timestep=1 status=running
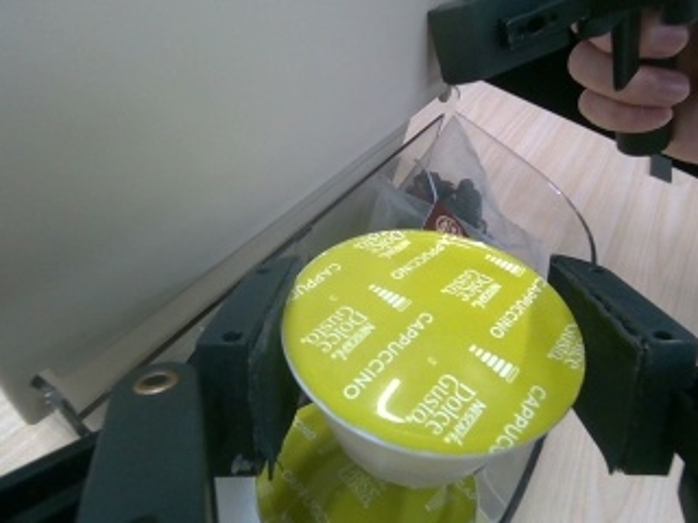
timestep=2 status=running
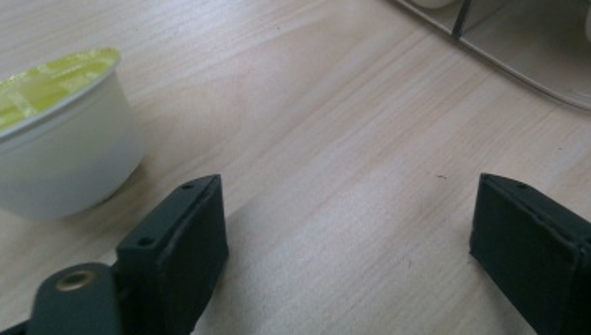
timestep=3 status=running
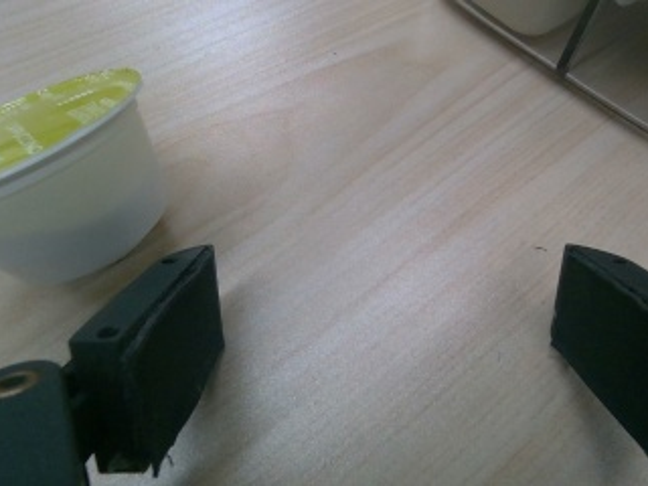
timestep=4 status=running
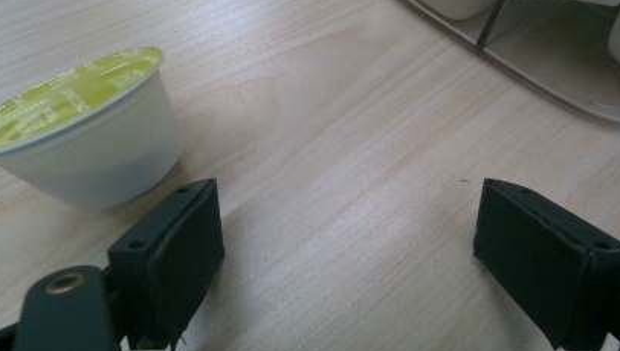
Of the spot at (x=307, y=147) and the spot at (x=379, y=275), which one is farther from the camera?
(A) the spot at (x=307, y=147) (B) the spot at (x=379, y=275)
(A) the spot at (x=307, y=147)

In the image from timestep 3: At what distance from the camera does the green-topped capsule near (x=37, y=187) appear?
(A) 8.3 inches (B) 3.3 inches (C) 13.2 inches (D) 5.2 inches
(B) 3.3 inches

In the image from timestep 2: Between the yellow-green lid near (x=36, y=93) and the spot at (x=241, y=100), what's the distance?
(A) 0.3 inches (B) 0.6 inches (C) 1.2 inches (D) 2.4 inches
(D) 2.4 inches

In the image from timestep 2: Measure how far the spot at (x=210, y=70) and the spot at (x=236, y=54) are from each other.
0.5 inches.

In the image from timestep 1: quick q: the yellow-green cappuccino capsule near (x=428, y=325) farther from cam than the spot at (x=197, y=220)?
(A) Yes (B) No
(B) No

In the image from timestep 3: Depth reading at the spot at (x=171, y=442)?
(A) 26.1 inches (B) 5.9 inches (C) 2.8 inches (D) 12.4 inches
(C) 2.8 inches

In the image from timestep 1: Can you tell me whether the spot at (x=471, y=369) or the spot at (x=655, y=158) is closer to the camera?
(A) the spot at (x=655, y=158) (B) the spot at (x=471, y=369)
(B) the spot at (x=471, y=369)

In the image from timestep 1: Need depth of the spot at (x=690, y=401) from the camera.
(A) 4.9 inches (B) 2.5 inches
(B) 2.5 inches

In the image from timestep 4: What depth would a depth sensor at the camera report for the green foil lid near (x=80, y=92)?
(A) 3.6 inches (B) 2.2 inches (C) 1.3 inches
(A) 3.6 inches

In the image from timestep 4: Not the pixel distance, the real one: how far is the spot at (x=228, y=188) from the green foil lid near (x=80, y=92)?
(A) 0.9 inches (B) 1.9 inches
(B) 1.9 inches

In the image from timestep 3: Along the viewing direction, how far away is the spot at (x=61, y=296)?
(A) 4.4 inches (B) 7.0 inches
(A) 4.4 inches

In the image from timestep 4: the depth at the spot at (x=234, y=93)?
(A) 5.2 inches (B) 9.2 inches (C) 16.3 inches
(A) 5.2 inches

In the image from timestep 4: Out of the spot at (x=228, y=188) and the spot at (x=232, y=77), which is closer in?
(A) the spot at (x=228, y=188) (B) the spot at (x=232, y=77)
(A) the spot at (x=228, y=188)

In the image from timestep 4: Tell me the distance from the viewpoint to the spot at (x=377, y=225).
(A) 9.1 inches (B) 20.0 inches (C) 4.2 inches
(C) 4.2 inches

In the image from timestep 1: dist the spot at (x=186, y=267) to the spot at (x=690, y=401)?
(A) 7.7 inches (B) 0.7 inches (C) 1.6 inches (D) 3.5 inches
(D) 3.5 inches

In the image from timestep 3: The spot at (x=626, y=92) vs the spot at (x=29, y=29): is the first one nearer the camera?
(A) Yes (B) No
(A) Yes

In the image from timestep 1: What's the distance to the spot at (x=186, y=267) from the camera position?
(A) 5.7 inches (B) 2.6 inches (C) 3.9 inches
(C) 3.9 inches

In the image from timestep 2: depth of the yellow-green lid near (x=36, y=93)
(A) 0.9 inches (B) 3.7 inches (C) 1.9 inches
(B) 3.7 inches

